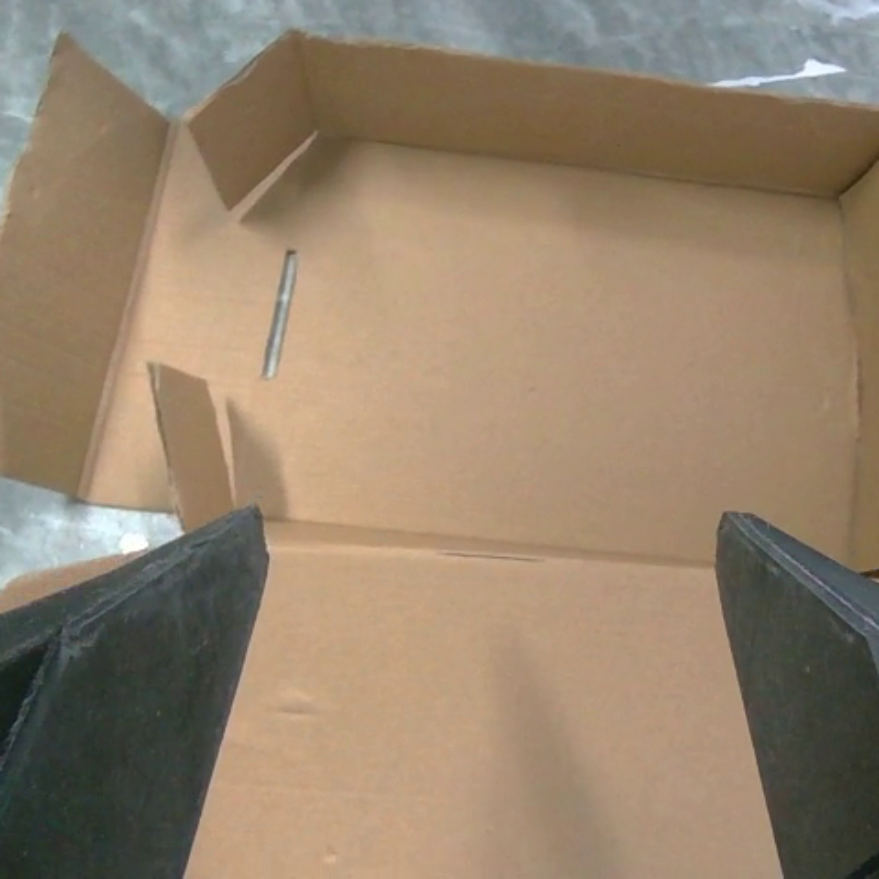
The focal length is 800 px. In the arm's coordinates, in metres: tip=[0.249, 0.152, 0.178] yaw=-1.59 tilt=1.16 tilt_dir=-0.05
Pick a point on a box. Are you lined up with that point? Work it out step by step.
Box: at (531, 297)
Spot straight below the gripper: (481, 594)
Offset right in the picture: about 0.021 m
Offset up in the picture: about 0.133 m
Picture right, in the arm's axes = (cos(yaw), sin(yaw)) = (cos(-1.59), sin(-1.59)) = (-0.019, -1.000)
Picture up, in the arm's axes = (-sin(yaw), cos(yaw)) = (1.000, -0.019)
Move = offset right * picture right + offset up * picture up = 0.021 * (-0.019, -1.000) + 0.133 * (1.000, -0.019) = (0.133, -0.024) m
New position = tip + move = (0.249, 0.152) + (0.133, -0.024) = (0.382, 0.128) m
Distance to move = sqrt(0.133^2 + (-0.024)^2) = 0.135 m
Lined up (within 0.02 m)? 0.135 >= 0.02, so no
